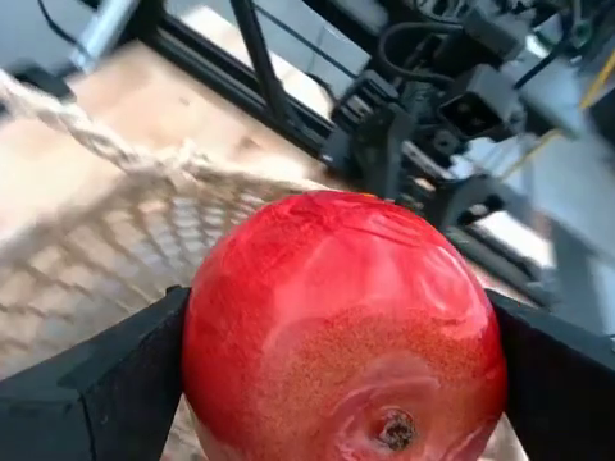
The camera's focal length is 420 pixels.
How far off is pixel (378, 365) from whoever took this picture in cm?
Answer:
7.5 cm
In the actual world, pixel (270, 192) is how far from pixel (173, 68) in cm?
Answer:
43.5 cm
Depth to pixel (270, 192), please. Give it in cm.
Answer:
21.8 cm
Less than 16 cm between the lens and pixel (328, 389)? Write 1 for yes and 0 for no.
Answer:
1
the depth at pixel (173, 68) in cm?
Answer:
56.6 cm
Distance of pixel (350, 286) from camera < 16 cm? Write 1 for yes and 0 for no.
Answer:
1
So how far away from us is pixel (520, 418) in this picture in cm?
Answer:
8.7 cm
